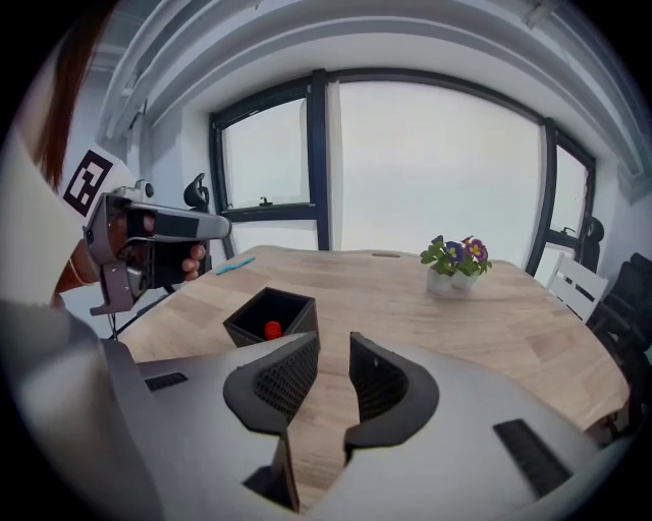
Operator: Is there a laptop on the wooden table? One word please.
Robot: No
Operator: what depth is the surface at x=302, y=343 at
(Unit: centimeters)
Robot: 8.9
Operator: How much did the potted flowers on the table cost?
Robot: I can't tell what they cost from a photo.
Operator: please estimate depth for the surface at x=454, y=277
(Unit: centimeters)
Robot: 33.1
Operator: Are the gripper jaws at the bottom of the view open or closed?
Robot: Open
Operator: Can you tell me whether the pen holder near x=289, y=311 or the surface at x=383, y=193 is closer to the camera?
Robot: pen holder near x=289, y=311
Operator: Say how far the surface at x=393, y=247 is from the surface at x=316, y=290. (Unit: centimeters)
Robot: 74.2
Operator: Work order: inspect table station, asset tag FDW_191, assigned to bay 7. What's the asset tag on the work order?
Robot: The asset tag is FDW_191.
